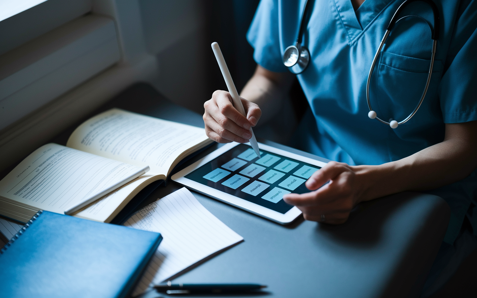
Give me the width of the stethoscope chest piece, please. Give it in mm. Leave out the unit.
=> 47
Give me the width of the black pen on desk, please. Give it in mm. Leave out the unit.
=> 10
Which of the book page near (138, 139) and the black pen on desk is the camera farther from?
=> book page
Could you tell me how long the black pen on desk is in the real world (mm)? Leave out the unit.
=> 128
